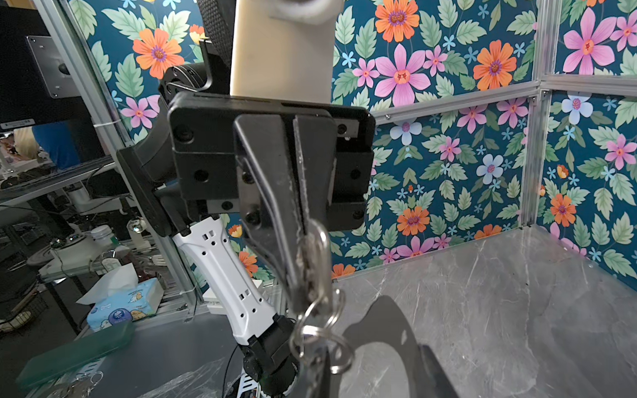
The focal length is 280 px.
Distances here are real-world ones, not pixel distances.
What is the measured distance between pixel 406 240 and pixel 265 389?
525 mm

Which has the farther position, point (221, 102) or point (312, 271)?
point (221, 102)

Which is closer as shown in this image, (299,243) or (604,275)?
(299,243)

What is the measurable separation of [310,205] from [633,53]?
741 millimetres

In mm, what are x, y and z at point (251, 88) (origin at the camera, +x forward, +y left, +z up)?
(151, 32, 53)

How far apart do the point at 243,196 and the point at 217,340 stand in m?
0.665

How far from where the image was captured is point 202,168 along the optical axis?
14.8 cm

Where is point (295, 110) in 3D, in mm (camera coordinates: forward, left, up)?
(145, 10, 42)

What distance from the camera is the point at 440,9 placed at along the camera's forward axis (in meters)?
0.615

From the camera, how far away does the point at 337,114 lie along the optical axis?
158 millimetres

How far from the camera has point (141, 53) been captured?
644 millimetres

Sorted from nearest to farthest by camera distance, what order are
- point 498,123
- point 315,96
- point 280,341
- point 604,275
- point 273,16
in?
point 273,16 < point 315,96 < point 280,341 < point 604,275 < point 498,123

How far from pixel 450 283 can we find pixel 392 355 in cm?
23.2

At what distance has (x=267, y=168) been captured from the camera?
0.116 meters

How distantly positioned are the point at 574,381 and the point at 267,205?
0.599 metres

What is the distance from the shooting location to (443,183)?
2.541 ft

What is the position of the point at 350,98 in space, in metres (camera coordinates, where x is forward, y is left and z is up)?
(0.683, -0.084, 0.232)

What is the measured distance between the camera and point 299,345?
0.096 m

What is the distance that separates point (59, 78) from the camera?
2.421 feet

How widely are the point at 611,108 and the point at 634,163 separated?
120 mm

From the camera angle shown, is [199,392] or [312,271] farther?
[199,392]

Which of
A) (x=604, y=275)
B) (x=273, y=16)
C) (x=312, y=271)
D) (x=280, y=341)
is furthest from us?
(x=604, y=275)

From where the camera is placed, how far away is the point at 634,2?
0.422 meters
